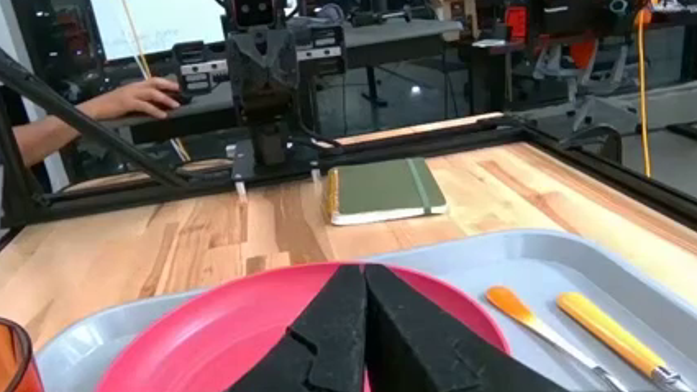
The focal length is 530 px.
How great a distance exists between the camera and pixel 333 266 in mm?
431

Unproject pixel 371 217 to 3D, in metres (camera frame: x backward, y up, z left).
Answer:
(-0.586, -0.023, -0.024)

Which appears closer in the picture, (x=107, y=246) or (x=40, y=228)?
(x=107, y=246)

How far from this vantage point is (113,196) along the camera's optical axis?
72.2 cm

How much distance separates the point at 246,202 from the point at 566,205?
0.38m

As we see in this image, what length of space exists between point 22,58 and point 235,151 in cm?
301.3

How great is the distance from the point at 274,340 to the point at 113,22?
3.06 meters

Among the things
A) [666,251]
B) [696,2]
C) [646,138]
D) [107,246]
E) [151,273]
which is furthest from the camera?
[646,138]

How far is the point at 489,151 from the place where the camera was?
75.9 centimetres

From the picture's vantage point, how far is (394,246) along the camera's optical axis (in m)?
0.53

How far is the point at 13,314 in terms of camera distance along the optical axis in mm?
485

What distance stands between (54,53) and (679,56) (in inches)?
161.10

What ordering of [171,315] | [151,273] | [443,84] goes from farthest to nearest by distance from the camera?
[443,84] → [151,273] → [171,315]

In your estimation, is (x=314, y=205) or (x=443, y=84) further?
(x=443, y=84)

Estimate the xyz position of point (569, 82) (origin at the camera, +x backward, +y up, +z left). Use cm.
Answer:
(-334.2, 69.4, -135.2)

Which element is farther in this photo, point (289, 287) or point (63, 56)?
point (63, 56)

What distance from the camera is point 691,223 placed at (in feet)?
1.63

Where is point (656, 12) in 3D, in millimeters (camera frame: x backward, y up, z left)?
(-2347, 787, -1317)

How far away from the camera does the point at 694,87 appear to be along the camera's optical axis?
11.547 ft

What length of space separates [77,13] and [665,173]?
3.42 m

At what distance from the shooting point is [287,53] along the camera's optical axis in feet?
1.85

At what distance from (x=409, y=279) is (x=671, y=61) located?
13.053ft

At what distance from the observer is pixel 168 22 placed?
9.698 ft
